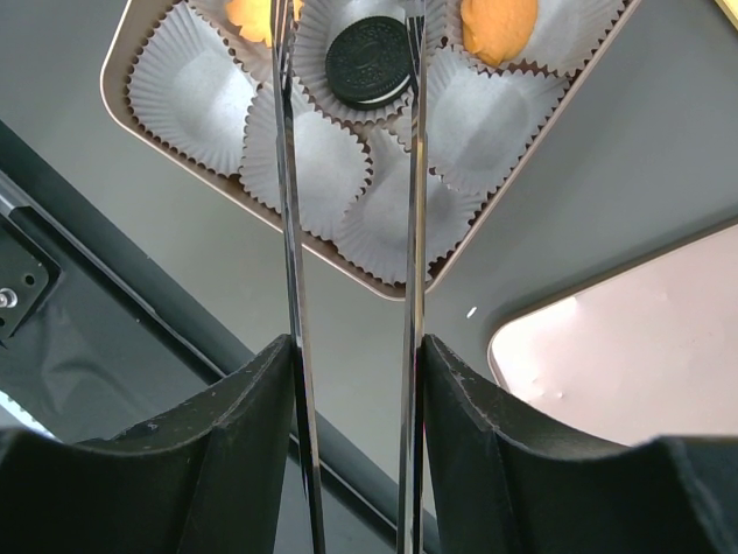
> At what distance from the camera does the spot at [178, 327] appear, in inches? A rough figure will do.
The camera is 12 inches from the spot at [178, 327].
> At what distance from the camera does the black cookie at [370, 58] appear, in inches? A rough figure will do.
The camera is 9 inches from the black cookie at [370, 58].
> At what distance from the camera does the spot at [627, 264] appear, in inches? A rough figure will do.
The camera is 10 inches from the spot at [627, 264].
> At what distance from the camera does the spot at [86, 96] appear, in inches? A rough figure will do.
The camera is 11 inches from the spot at [86, 96].
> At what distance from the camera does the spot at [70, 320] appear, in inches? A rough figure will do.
The camera is 12 inches from the spot at [70, 320].
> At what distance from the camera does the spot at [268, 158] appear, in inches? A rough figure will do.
The camera is 10 inches from the spot at [268, 158].
